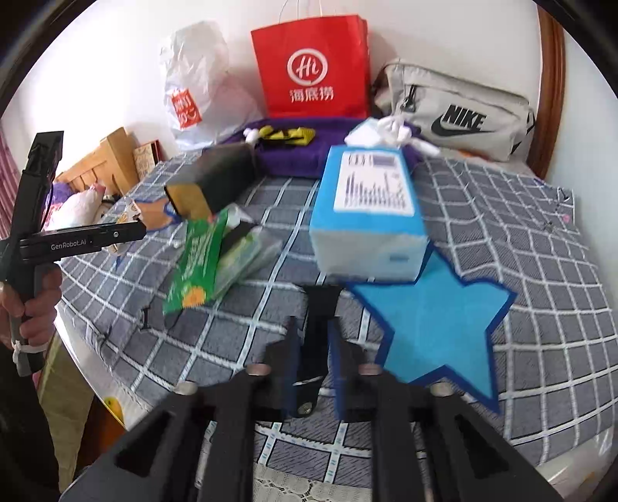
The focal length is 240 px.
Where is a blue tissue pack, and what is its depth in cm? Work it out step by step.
Position in the image: (367, 216)
Opposite edges: (313, 210), (422, 218)
Apparent size = sqrt((422 - 313)^2 + (218 - 210)^2) = 109 px
True size ≈ 8.5 cm
Depth = focal length * true size / apparent size = 240 * 8.5 / 109 = 18.7 cm
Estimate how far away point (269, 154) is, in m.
0.323
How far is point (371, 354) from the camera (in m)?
0.159
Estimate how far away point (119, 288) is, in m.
0.227
